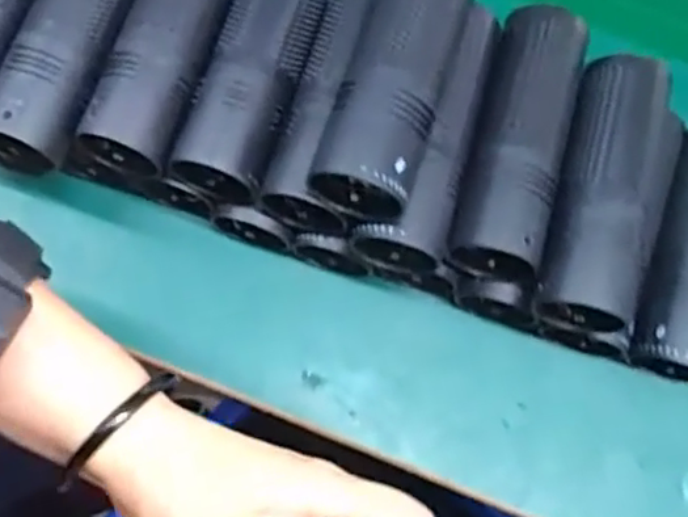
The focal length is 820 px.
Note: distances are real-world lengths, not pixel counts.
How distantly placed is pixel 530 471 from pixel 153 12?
1.207ft

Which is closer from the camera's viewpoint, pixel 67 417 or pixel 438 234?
pixel 67 417

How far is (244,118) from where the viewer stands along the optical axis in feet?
1.538

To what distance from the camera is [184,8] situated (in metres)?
0.487

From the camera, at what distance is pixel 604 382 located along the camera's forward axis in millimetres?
554

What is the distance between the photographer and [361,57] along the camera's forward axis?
437 millimetres

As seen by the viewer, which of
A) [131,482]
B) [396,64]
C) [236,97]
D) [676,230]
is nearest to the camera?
[131,482]

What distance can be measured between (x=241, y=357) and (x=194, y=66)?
0.189 meters

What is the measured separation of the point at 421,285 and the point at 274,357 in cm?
10.9

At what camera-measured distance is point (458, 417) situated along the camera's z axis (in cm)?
53.8

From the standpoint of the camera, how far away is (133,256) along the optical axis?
55.2 centimetres

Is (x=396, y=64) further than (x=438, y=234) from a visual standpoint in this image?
No

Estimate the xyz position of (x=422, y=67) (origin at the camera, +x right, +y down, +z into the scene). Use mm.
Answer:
(41, -99, 427)

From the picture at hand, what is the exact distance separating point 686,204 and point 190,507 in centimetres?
38.6

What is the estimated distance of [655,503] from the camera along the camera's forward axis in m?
0.533

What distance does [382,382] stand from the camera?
545mm

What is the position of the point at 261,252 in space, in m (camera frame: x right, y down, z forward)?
(-0.057, -0.004, 0.559)

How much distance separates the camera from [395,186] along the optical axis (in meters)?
0.417

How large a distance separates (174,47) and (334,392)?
0.792ft

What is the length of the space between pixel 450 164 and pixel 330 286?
127 millimetres

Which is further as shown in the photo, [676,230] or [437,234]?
[676,230]

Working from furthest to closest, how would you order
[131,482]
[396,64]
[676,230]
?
1. [676,230]
2. [396,64]
3. [131,482]

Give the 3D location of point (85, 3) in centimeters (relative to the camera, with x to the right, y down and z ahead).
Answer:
(-15.6, -15.4, 48.8)
